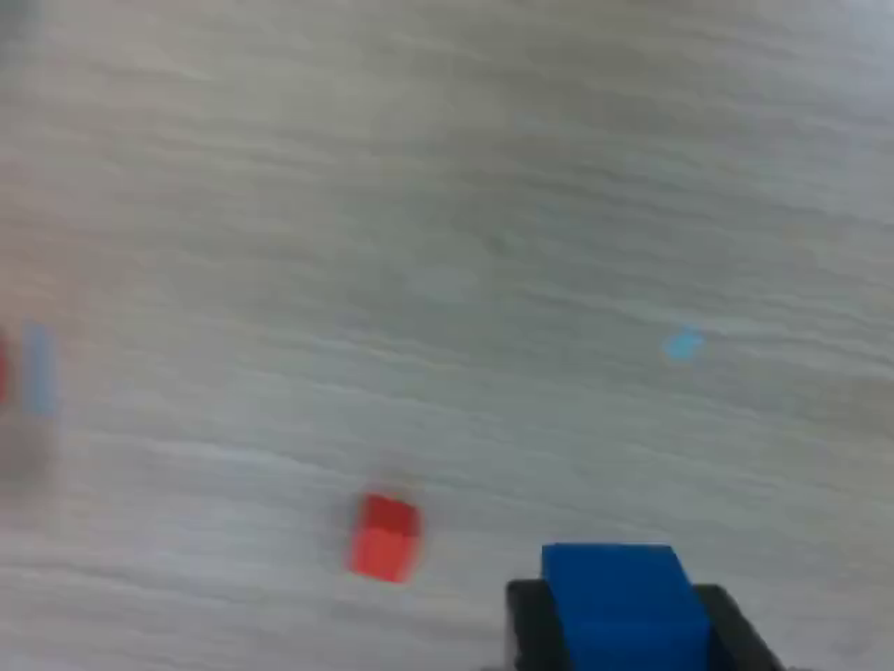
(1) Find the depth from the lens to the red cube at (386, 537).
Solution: 14.4 in
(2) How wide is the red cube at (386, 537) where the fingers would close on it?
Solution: 1.1 in
